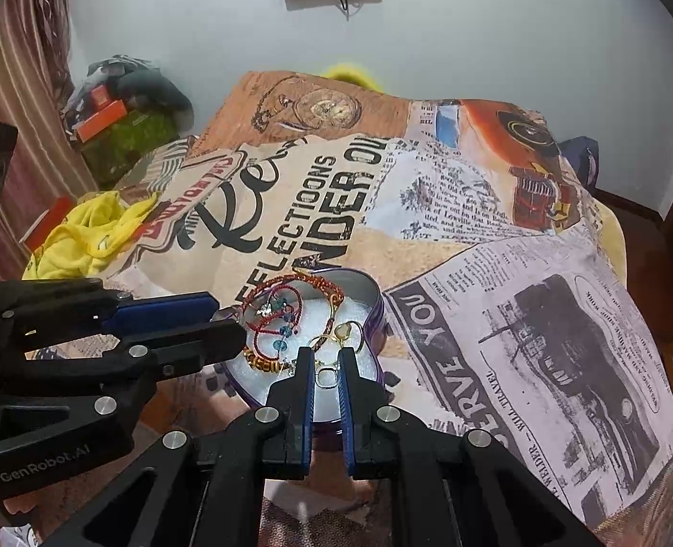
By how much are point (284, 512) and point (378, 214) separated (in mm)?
228

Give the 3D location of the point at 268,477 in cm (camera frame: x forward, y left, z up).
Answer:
(6.2, 1.7, -5.3)

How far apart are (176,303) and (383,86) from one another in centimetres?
136.9

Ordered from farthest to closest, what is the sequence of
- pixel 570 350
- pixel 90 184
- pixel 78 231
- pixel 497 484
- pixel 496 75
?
pixel 90 184 > pixel 496 75 > pixel 78 231 > pixel 570 350 > pixel 497 484

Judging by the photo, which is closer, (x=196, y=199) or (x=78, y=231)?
(x=196, y=199)

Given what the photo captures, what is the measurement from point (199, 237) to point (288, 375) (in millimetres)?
177

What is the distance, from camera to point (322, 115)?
49.6cm

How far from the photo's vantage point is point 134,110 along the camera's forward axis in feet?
3.552

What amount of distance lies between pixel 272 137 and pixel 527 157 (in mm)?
465

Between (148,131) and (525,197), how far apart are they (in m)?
1.693

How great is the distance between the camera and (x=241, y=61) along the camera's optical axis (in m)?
1.126

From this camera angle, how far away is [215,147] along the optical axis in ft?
1.622

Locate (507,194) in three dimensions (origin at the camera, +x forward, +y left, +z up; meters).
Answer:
(0.289, -0.196, 0.092)

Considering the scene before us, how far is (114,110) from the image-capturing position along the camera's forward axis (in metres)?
0.964

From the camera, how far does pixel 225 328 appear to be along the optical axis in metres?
0.112

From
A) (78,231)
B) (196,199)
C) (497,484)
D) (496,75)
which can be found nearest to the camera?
(497,484)

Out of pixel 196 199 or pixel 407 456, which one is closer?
pixel 407 456

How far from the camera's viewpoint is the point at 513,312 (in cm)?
17.3

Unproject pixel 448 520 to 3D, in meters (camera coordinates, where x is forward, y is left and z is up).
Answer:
(0.040, -0.023, -0.048)

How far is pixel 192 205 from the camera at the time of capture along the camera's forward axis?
0.303 meters

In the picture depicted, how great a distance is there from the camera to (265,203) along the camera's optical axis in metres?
0.288

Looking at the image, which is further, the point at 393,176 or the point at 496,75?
the point at 496,75

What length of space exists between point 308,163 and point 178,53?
154.9cm
